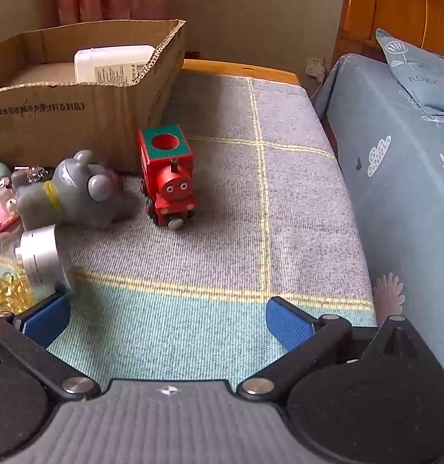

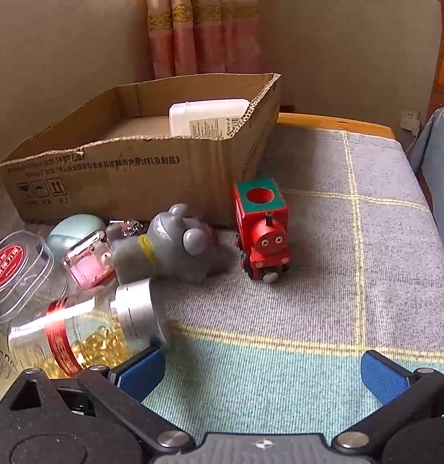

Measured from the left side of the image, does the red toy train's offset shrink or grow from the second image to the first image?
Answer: shrink
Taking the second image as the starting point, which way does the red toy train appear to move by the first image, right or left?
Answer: left
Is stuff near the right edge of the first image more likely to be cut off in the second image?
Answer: yes
